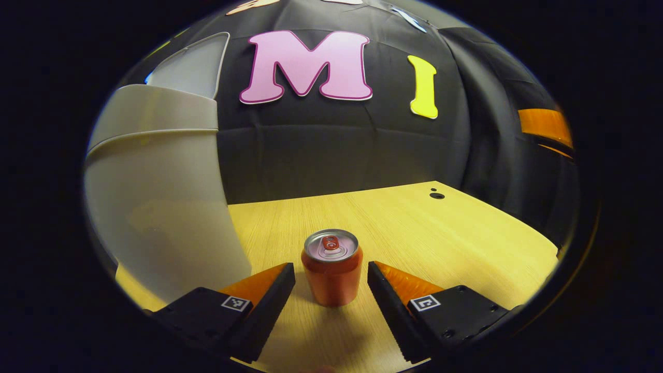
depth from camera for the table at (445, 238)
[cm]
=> The estimated depth of the table at (445, 238) from the camera is 29.3 cm.
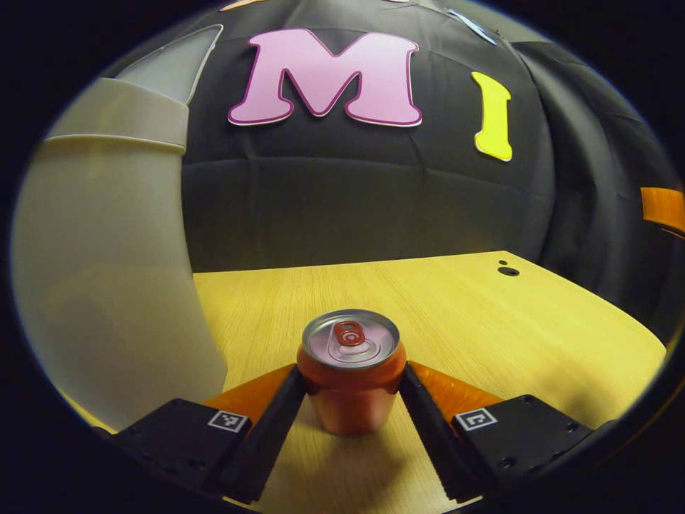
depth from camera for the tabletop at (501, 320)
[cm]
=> The estimated depth of the tabletop at (501, 320) from the camera is 27.7 cm.
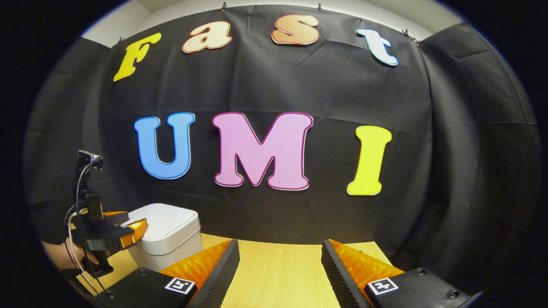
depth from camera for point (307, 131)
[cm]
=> The estimated depth of point (307, 131) from the camera is 58.1 cm.
